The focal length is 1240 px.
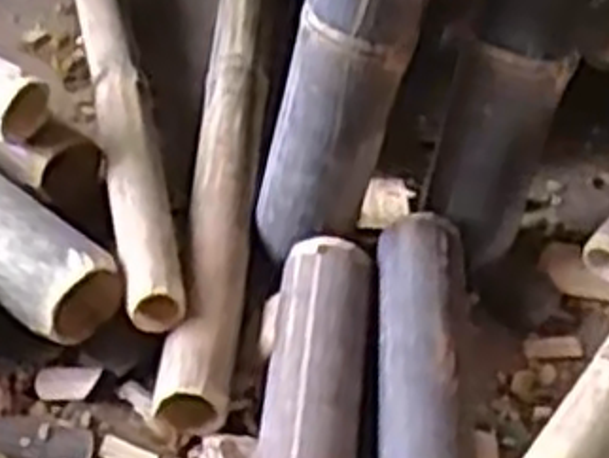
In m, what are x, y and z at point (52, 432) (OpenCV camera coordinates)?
(-0.161, 0.129, 0.773)

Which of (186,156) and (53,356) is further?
(186,156)

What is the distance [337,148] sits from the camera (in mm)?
800

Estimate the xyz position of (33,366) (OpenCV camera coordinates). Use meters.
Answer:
(-0.180, 0.091, 0.807)

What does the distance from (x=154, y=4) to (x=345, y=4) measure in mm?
375

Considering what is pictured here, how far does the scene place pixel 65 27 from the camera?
106.1 cm

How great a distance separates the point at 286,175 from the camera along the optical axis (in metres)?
0.829

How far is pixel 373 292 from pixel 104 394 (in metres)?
0.188

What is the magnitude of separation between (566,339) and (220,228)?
248mm

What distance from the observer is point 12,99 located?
0.834m

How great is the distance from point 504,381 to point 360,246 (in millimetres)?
131

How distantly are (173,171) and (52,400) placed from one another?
0.221m

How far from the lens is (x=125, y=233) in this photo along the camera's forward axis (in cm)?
81.5

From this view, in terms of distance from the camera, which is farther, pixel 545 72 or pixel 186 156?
pixel 186 156

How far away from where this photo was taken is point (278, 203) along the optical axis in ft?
2.748

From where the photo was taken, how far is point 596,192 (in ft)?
3.096

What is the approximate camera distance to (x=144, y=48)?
3.389 ft

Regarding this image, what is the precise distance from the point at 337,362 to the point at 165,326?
0.114 m

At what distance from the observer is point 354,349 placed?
77.4cm

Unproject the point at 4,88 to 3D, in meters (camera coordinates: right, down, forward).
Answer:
(-0.202, -0.095, 0.831)

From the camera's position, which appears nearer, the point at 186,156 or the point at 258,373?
the point at 258,373
